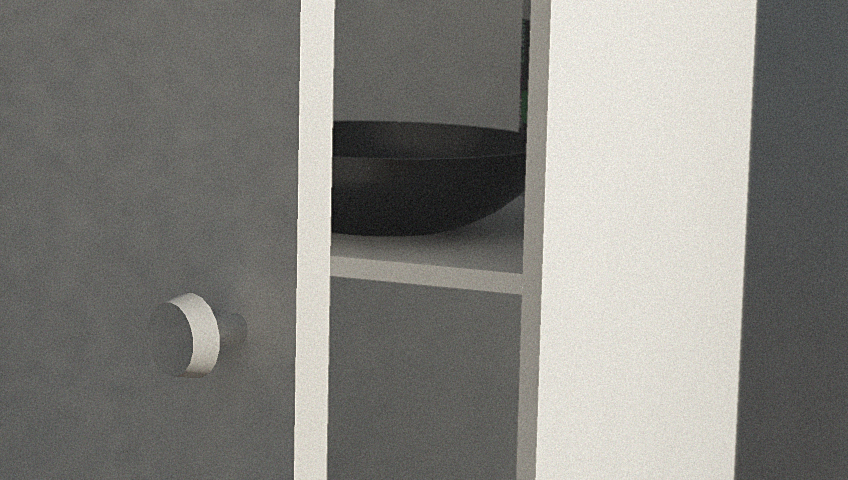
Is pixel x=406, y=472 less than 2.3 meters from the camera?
yes
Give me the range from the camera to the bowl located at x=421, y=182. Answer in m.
The photo places the bowl located at x=421, y=182 at a depth of 0.847 meters.
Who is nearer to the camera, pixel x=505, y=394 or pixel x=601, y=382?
Depth-wise, of pixel x=505, y=394 and pixel x=601, y=382, the nearer is pixel x=601, y=382.
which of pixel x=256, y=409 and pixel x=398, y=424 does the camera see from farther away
When pixel x=256, y=409 and pixel x=398, y=424 are compared by camera distance, the farther is pixel x=398, y=424.
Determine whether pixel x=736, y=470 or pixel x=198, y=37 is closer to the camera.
Between pixel x=736, y=470 and pixel x=198, y=37, the one closer to the camera is pixel x=198, y=37.
